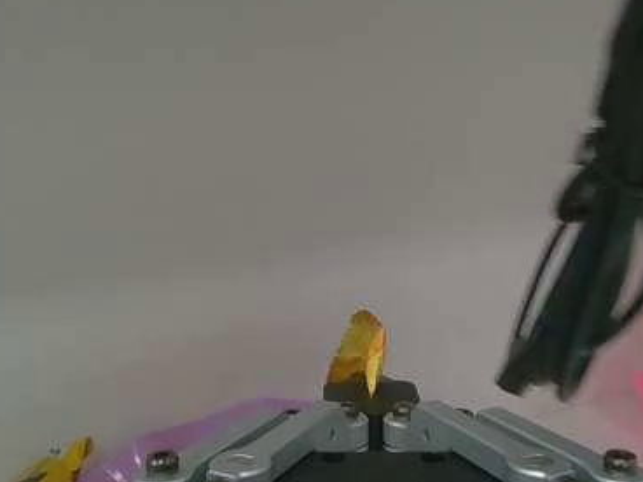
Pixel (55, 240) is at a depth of 407 millimeters.
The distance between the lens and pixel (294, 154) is 433 millimeters.
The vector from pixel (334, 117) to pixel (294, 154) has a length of 35 millimeters.
